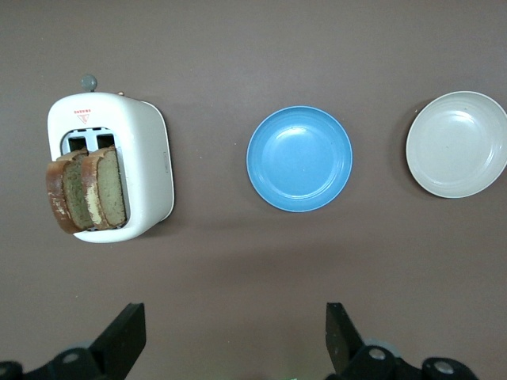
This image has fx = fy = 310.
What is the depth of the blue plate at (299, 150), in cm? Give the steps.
Actual span: about 19.8 cm
Opposite edges: (246, 159), (352, 159)
Apparent span = 352 - 246 = 106 px
Depth = focal length * actual span / apparent span = 310 * 19.8 / 106 = 57.9 cm
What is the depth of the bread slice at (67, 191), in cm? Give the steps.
Actual span: about 10.5 cm
Opposite edges: (65, 154), (71, 233)
Apparent span = sqrt((71 - 65)^2 + (233 - 154)^2) = 79 px
Depth = focal length * actual span / apparent span = 310 * 10.5 / 79 = 41.2 cm
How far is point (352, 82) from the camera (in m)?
0.577
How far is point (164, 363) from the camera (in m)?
0.678
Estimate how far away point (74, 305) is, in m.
0.658
